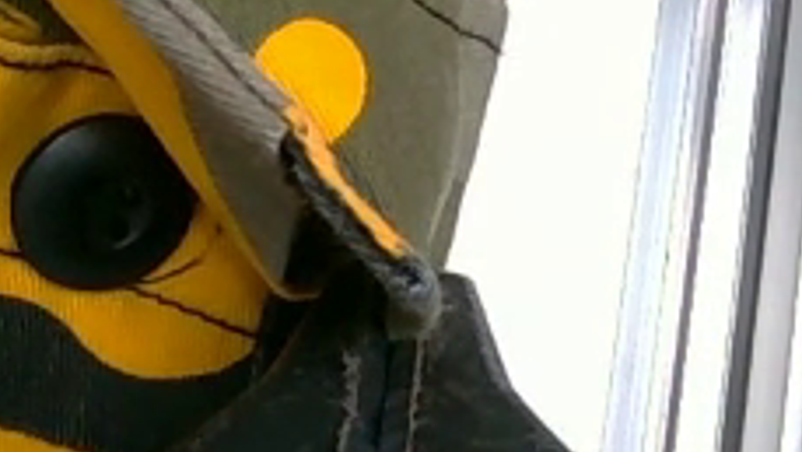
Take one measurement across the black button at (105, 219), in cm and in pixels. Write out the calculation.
True span ≈ 1.7 cm
Edges: (46, 146), (149, 274)
Apparent span = sqrt((149 - 46)^2 + (274 - 146)^2) = 164 px
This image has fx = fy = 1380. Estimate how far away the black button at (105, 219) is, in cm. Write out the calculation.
Distance from the camera = focal length * true span / apparent span = 1380 * 1.7 / 164 = 14.3 cm
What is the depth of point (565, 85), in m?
0.218
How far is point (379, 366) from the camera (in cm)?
11.2
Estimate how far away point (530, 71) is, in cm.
21.3
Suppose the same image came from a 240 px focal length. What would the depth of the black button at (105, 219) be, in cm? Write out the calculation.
Distance from the camera = focal length * true span / apparent span = 240 * 1.7 / 164 = 2.5 cm
